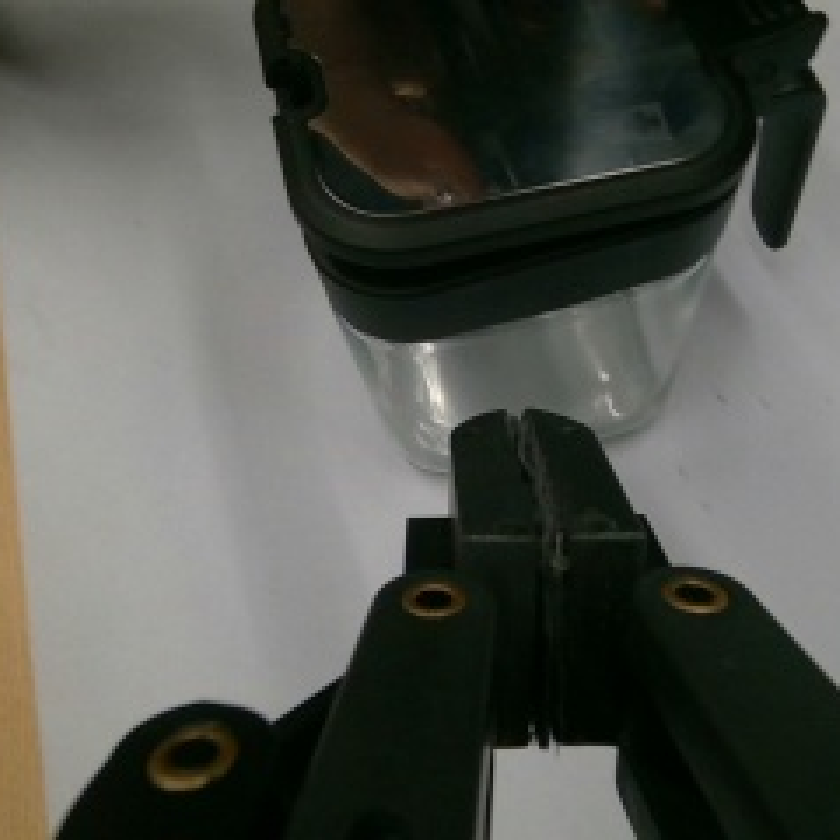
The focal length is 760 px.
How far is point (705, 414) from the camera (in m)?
0.190
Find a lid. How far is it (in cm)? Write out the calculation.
Pixel: (509, 124)
Opposite edges: (278, 134), (754, 134)
Size in pixels = 754 - 278 = 476 px
Physical size: about 7.3 cm
Distance = focal length * physical size / size in pixels = 760 * 7.3 / 476 = 11.7 cm
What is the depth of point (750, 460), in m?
0.184
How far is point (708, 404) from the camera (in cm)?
19.1
